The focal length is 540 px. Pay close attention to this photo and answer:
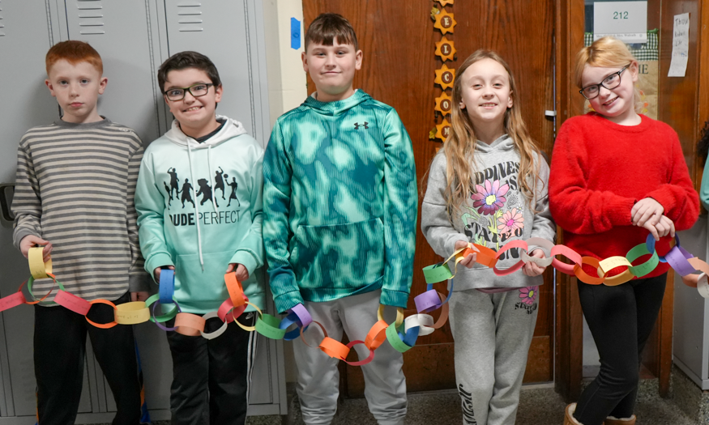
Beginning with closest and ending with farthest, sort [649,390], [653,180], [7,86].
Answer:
[653,180] < [7,86] < [649,390]

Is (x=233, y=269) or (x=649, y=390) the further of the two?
(x=649, y=390)

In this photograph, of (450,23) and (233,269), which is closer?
(233,269)

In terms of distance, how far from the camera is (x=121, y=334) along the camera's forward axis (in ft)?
6.68

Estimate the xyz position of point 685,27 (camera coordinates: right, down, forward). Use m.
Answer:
(1.34, -0.75, 2.18)

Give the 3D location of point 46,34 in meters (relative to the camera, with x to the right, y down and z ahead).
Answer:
(-1.18, -0.68, 2.07)

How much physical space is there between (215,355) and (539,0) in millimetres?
2042

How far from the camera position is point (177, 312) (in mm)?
1938

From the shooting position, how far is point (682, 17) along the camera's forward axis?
220 centimetres

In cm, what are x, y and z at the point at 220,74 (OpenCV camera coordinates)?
(-52, -54, 210)

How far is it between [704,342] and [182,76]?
7.55ft

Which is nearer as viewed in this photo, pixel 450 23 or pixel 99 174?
pixel 99 174

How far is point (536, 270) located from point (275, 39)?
1.41 meters

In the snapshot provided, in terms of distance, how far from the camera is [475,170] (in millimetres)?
1828

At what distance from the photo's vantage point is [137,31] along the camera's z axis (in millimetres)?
2070

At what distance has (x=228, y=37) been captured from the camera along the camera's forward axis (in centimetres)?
207

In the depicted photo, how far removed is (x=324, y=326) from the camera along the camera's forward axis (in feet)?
6.34

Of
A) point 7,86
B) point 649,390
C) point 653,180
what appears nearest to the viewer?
point 653,180

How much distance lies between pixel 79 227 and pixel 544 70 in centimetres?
206

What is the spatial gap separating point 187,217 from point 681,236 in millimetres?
2048

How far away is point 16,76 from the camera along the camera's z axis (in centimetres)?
210

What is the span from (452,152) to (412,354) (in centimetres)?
119

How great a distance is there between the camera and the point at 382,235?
1.86 meters
